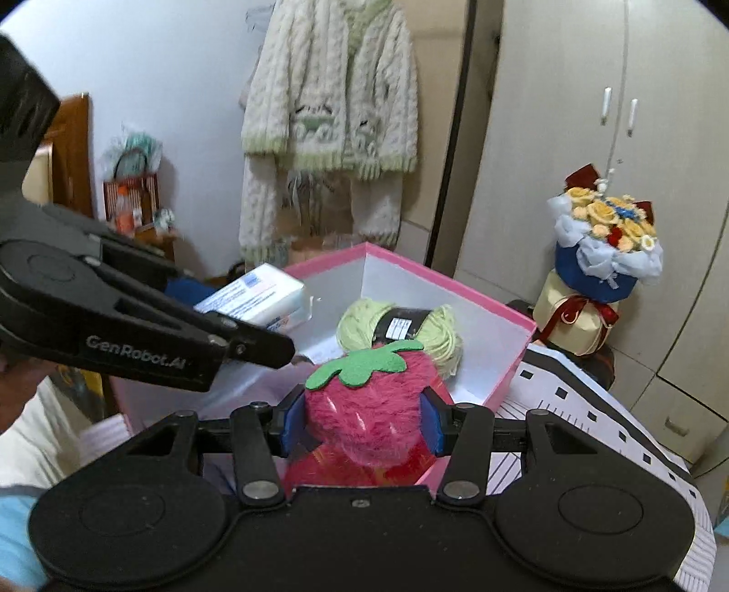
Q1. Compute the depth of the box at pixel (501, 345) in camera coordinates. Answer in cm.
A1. ~29.1 centimeters.

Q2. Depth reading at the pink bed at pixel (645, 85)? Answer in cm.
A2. This photo doesn't show any pink bed.

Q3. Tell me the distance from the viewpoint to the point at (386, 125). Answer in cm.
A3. ~93.7 centimeters.

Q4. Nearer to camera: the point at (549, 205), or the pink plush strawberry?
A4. The pink plush strawberry.

